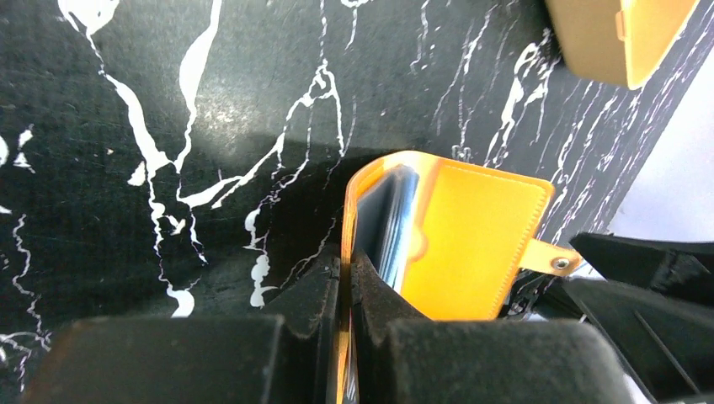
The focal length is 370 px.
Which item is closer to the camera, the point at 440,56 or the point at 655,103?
the point at 440,56

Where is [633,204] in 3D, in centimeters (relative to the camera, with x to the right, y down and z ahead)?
(50.1, -0.1, 63.6)

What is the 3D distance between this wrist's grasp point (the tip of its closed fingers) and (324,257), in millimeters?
30

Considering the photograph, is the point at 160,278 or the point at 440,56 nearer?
the point at 160,278

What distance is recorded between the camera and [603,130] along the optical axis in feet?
1.236

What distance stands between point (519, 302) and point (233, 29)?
45.0cm

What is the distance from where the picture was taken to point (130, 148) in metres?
0.105

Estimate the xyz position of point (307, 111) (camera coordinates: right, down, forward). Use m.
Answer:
(-0.016, -0.035, 0.137)

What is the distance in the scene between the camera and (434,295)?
8.35 inches

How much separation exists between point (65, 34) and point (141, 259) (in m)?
0.069

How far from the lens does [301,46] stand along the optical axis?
0.405ft

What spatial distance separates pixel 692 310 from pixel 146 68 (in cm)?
27.3

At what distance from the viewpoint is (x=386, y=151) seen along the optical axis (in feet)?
0.577

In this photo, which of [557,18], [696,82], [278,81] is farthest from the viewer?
[696,82]

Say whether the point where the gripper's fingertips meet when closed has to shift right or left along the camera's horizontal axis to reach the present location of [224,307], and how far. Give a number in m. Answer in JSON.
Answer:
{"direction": "left", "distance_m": 0.052}

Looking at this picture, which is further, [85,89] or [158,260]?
[158,260]

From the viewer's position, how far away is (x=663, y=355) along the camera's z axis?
0.203 metres

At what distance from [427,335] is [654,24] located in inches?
12.61

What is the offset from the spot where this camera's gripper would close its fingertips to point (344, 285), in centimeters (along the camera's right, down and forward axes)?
(0.1, 0.8, -3.1)

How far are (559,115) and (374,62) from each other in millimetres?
211

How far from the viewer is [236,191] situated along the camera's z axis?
0.437 feet

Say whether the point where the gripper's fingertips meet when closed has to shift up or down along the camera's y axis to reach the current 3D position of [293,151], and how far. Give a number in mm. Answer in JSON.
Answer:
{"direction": "up", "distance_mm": 39}

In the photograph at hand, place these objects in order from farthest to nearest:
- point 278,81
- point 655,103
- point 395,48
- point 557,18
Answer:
point 655,103
point 557,18
point 395,48
point 278,81

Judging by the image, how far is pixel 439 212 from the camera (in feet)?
0.632

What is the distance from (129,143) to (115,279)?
47mm

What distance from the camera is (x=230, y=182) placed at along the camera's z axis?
130 mm

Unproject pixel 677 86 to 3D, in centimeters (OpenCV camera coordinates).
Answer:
(45.2, -16.5, 49.6)
